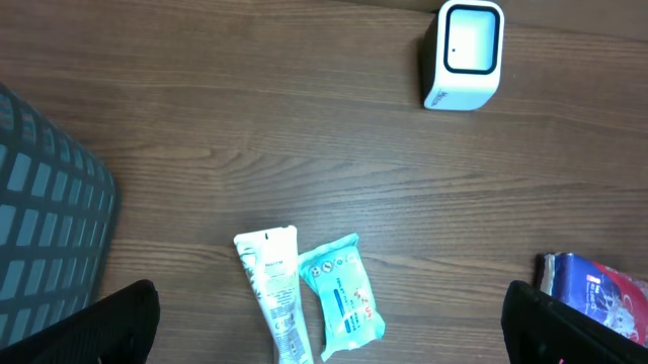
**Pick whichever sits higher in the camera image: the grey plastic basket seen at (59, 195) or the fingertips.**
the grey plastic basket seen at (59, 195)

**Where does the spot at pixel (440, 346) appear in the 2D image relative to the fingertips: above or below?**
below

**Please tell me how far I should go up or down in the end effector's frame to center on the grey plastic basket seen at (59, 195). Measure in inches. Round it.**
down by 2

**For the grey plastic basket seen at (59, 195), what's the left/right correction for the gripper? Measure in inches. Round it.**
left by 9

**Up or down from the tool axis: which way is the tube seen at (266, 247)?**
down

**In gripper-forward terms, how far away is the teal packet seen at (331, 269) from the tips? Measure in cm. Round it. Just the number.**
23

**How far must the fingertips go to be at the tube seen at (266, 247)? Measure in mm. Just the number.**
299

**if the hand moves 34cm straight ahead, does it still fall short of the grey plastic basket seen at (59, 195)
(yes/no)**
no

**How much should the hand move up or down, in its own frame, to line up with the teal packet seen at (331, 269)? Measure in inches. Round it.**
down by 7

